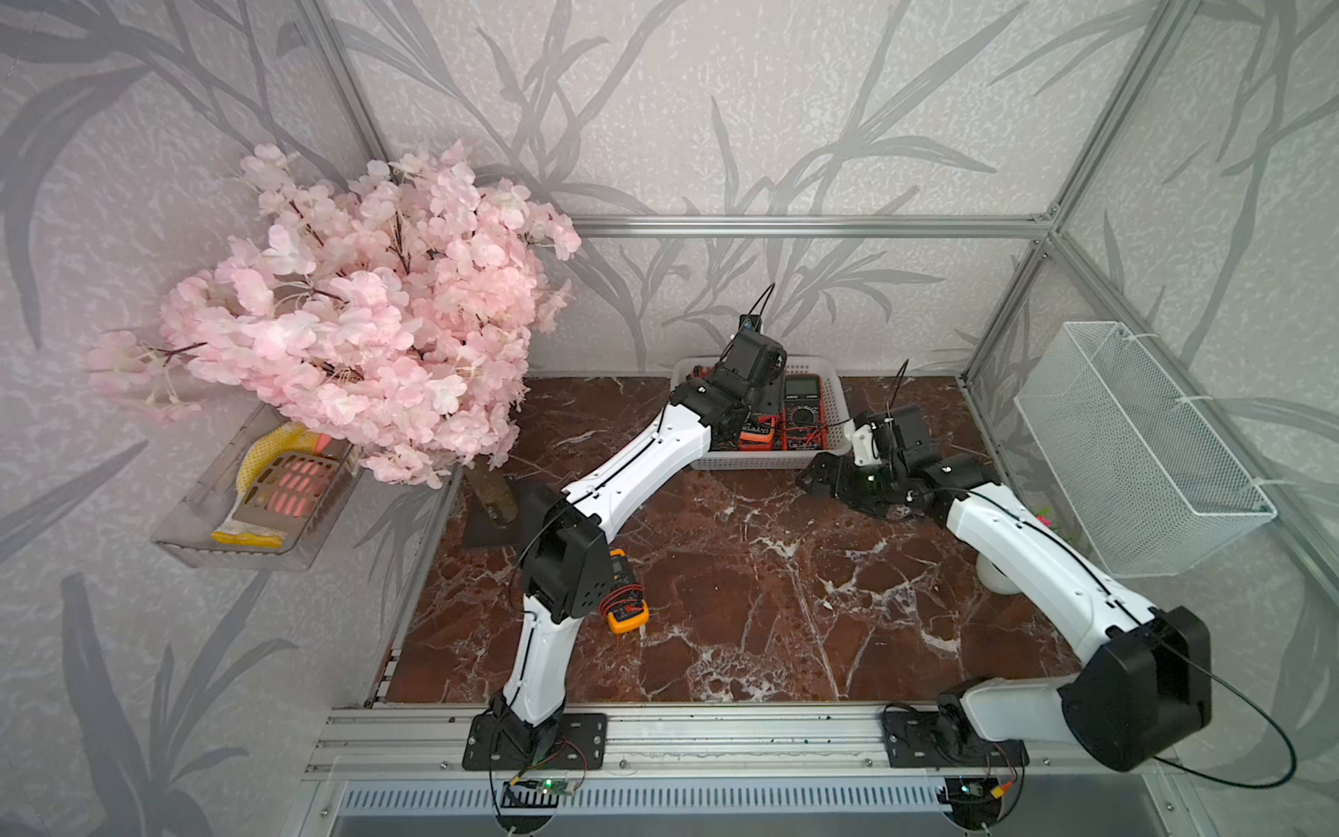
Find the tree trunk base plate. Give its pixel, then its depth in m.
(497, 490), 0.906 m
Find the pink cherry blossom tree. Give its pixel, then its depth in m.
(395, 308), 0.466 m
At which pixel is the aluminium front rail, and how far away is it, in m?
(750, 738), 0.767 m
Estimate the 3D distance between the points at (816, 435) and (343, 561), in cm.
83.9
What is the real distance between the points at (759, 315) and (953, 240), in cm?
52.9
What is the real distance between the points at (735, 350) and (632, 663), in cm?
53.2
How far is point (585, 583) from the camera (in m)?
0.515
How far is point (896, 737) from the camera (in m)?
0.748
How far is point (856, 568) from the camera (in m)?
0.934
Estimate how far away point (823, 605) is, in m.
0.885
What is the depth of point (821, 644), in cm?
84.5
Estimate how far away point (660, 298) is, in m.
1.111
